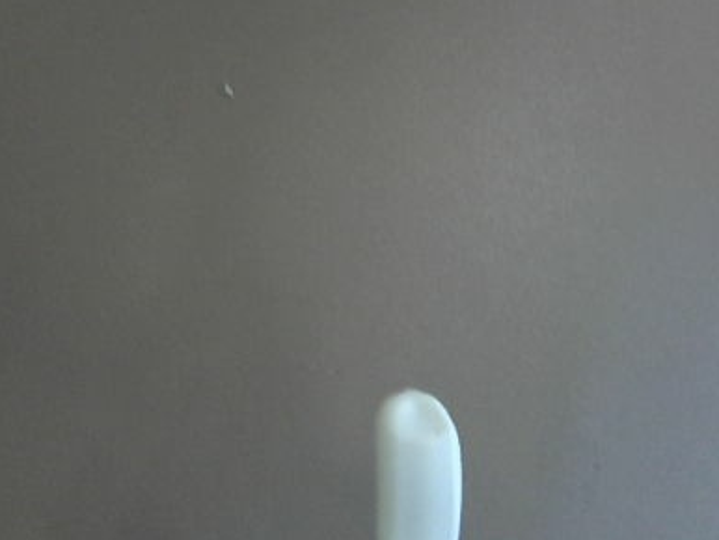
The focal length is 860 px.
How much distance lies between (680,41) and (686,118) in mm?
33

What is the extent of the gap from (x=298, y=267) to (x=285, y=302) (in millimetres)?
12

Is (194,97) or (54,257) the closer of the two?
(54,257)

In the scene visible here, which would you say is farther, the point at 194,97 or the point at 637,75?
the point at 637,75

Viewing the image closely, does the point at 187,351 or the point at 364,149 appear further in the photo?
the point at 364,149

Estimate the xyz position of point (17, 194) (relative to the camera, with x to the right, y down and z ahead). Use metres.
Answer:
(-0.090, -0.020, 0.230)

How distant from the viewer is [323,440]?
0.792ft

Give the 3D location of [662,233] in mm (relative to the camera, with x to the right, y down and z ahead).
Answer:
(107, -13, 306)

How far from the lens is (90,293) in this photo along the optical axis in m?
0.230

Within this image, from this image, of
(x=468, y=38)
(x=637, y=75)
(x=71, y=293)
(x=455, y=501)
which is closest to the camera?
(x=71, y=293)

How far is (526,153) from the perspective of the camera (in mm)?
293

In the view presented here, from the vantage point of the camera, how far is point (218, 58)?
26.2 cm

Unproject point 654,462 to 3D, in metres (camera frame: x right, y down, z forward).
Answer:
(0.096, 0.063, 0.279)

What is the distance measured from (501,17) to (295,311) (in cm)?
13.4

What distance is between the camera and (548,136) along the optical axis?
0.299m

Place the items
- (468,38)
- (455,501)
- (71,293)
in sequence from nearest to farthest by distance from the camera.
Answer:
(71,293) < (455,501) < (468,38)

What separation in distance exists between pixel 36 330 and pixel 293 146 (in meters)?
0.092

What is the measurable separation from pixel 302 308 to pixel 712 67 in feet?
0.648

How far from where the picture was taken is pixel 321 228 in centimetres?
25.9

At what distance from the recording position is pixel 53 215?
23.2 centimetres

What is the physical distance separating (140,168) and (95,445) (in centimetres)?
7.7

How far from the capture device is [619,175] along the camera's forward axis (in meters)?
0.306

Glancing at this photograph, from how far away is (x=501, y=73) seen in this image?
0.299 metres
